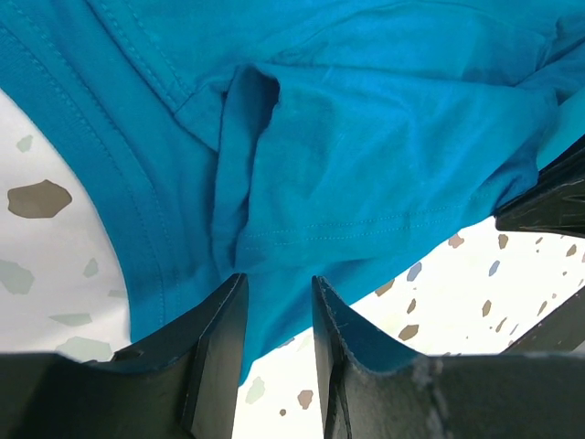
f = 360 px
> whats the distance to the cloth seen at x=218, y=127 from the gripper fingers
Approx. 68 millimetres.
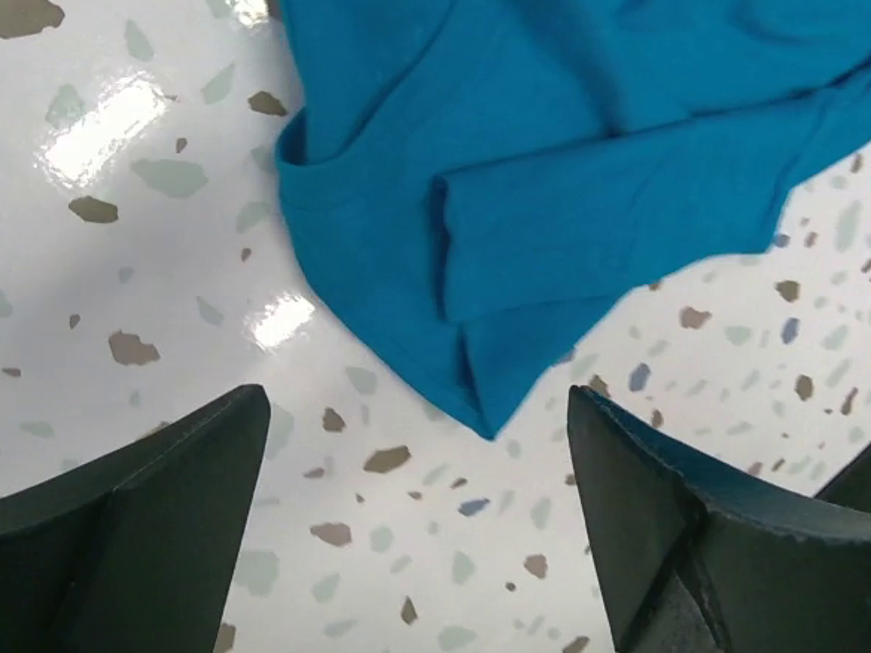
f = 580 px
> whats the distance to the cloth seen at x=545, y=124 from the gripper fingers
Approx. 130 millimetres.
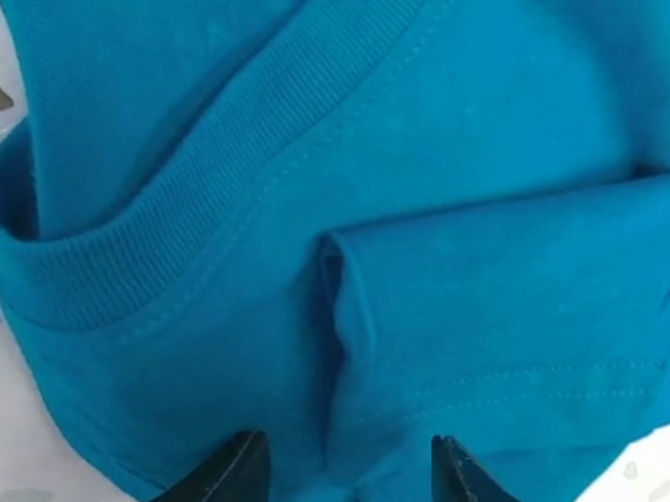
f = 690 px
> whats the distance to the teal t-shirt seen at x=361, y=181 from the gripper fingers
Approx. 56 millimetres.
